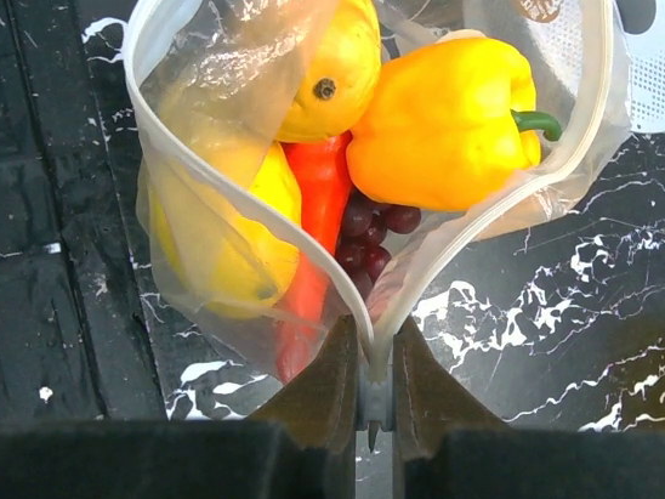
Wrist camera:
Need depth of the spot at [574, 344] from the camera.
Approx. 15.5 inches
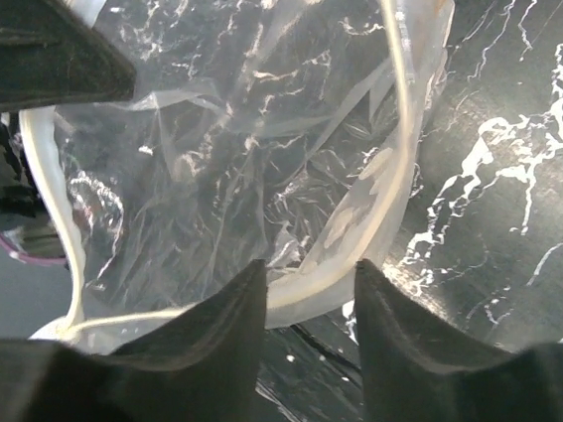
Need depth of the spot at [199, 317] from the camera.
Approx. 3.7 inches
